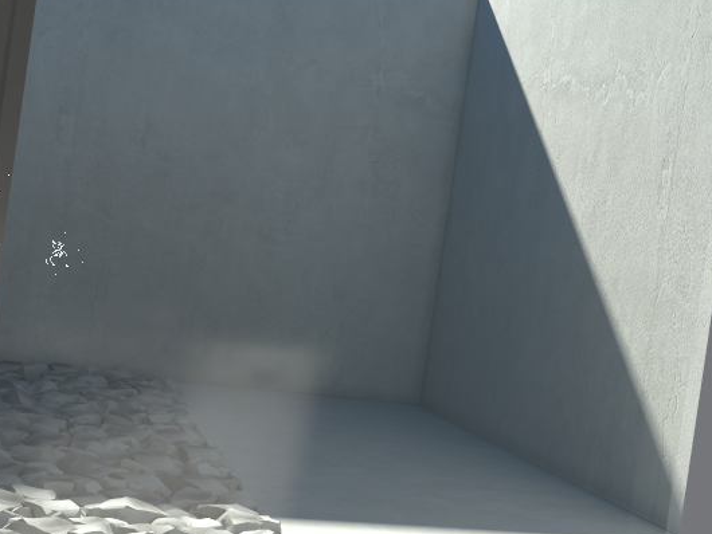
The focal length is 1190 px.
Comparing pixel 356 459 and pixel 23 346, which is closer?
pixel 23 346

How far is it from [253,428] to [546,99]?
53 centimetres

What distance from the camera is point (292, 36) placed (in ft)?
4.46

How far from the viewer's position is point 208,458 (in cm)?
136

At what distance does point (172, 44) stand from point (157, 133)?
10cm

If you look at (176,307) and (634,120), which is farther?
(634,120)

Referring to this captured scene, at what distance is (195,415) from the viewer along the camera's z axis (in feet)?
4.44

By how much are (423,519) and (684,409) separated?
0.38 meters

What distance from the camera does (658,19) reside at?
1.48 meters

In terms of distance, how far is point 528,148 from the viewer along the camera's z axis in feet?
4.73

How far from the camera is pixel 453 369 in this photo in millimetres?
1429

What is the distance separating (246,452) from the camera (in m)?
1.37

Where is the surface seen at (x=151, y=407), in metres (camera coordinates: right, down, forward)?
(-0.23, 0.16, 1.34)

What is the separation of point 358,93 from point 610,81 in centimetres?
33

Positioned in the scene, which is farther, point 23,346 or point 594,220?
point 594,220

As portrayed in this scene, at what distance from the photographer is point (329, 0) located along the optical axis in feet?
4.49

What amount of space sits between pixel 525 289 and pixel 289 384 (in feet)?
1.03

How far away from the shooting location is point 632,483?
150 cm

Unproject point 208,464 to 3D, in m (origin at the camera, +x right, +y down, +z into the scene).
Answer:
(-0.16, 0.22, 1.36)

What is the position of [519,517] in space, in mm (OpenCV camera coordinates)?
(203, 312, 1461)

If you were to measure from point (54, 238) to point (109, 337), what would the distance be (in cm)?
12
